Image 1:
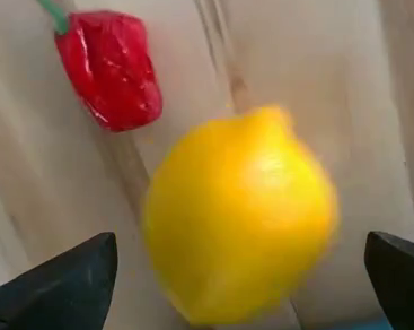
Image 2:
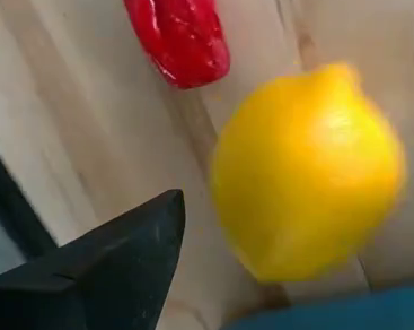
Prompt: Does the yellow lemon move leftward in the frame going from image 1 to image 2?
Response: no

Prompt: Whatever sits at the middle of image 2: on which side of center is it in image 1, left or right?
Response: left

